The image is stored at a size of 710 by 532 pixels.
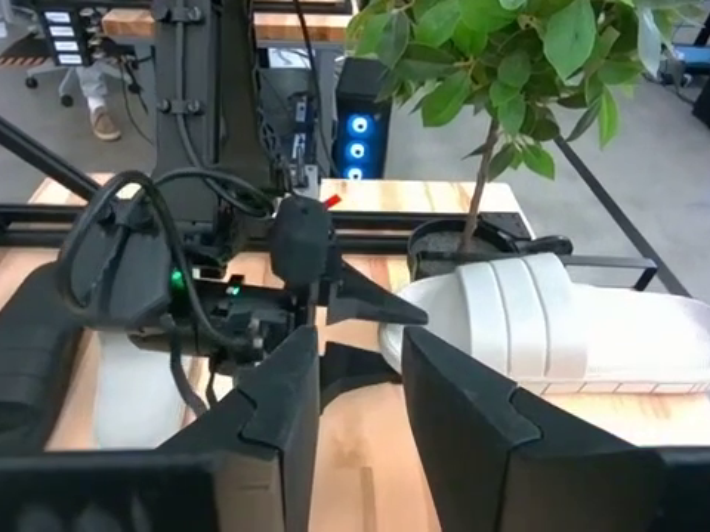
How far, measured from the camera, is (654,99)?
3.456 meters

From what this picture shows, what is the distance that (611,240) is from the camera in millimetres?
2203

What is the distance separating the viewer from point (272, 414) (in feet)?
0.221

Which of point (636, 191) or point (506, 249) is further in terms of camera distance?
point (636, 191)

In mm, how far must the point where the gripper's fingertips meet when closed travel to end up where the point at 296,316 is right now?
196

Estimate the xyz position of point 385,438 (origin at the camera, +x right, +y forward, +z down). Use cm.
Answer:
(2.9, 47.5, 16.9)

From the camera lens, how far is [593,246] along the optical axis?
2165 millimetres

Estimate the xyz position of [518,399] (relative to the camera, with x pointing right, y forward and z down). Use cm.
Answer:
(2.4, 7.2, 2.0)

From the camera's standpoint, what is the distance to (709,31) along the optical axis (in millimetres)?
3702

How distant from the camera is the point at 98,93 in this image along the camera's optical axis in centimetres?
250.7

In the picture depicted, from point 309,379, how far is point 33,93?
3566 mm

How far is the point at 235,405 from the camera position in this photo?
7.0 cm

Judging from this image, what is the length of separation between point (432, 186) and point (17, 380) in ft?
2.089

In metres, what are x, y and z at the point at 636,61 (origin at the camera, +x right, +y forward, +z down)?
(0.166, 0.291, -0.121)

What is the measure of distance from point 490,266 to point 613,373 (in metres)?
0.108

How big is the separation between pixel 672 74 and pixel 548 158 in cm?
403.8

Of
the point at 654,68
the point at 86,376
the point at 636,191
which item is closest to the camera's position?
the point at 654,68

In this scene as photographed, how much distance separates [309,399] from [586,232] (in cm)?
239.1

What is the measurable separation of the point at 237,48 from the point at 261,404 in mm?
338

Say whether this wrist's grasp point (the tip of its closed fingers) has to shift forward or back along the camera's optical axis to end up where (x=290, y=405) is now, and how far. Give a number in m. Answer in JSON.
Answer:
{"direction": "back", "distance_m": 0.040}

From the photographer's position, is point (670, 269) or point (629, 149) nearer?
point (670, 269)

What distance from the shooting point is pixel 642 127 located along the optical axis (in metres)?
3.097

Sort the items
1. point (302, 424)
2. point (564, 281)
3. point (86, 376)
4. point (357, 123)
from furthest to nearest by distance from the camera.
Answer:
point (357, 123), point (86, 376), point (564, 281), point (302, 424)

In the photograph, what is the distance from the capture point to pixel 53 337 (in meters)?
0.468

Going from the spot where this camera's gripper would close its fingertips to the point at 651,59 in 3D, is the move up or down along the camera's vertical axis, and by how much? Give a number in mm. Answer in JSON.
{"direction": "up", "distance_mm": 135}

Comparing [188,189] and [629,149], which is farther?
[629,149]

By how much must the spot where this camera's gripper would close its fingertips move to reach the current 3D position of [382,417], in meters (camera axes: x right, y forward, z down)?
(0.023, 0.381, 0.135)
